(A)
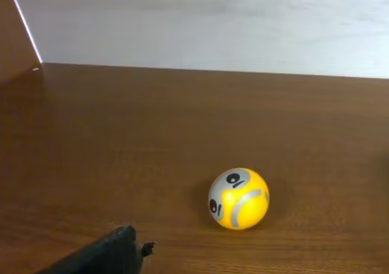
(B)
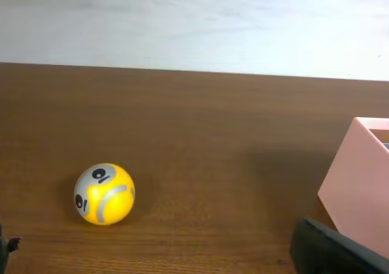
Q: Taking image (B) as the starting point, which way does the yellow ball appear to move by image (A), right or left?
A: right
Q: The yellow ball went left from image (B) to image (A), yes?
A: no
